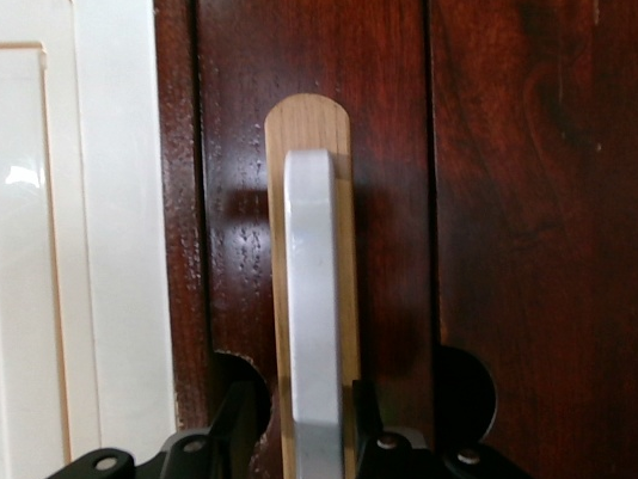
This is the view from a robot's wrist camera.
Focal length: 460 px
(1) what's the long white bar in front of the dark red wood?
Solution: a handle
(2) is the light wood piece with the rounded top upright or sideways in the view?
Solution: It's upright in the view.
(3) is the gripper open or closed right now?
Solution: It's open, with its black fingers apart.
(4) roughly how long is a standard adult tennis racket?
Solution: about 69 cm (27 in)
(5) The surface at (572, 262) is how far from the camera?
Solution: 15.9 cm
